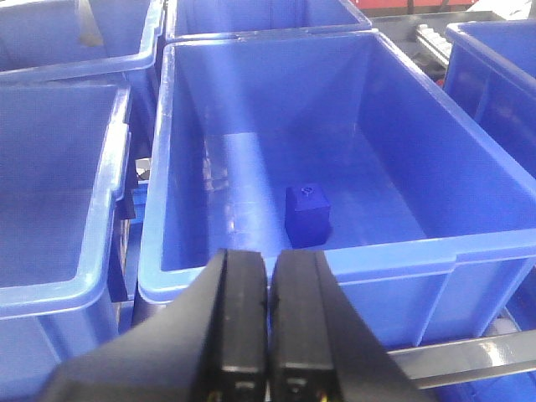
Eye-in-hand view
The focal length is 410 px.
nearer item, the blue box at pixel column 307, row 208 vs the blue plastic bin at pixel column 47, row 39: the blue box
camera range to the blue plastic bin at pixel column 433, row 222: 53 cm
